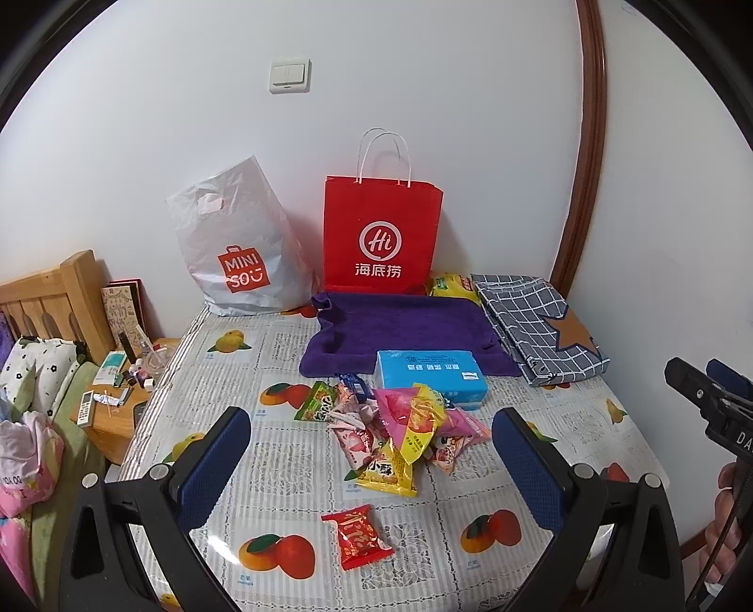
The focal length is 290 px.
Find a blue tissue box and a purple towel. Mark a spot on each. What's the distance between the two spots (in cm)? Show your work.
Blue tissue box: at (451, 373), depth: about 40.3 cm
Purple towel: at (359, 324), depth: about 58.3 cm
Offset in the image plane: about 15.7 cm
Depth offset = 58.3 - 40.3 = 18.0 cm
Total distance = sqrt(offset in the image plane^2 + depth offset^2) = sqrt(15.7^2 + 18.0^2) = 23.9 cm
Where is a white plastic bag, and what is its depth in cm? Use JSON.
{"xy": [241, 251], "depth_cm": 48.9}
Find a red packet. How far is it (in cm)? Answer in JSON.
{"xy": [362, 547], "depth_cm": 23.1}
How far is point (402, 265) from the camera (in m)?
0.60
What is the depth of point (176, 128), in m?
0.45
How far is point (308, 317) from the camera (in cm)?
59.4
